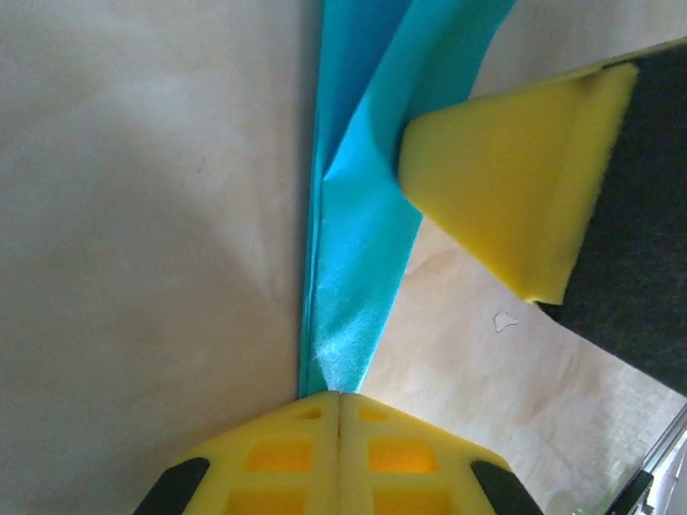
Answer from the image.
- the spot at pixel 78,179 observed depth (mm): 54
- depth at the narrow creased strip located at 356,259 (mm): 85
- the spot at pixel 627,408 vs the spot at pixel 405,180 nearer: spot at pixel 405,180
